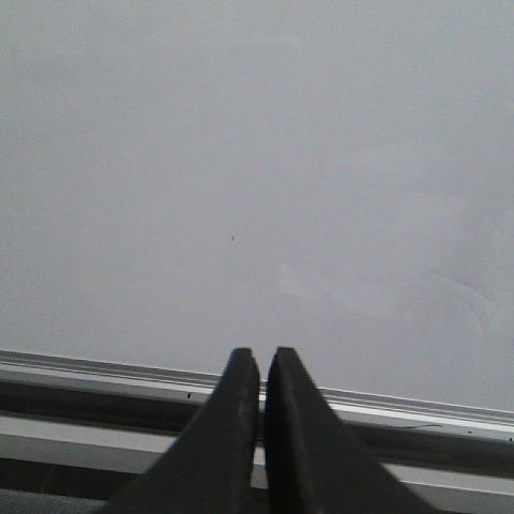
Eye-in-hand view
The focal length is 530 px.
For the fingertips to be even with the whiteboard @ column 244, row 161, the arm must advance sixteen centimetres.
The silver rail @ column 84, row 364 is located twenty-two centimetres from the end effector's fingertips.
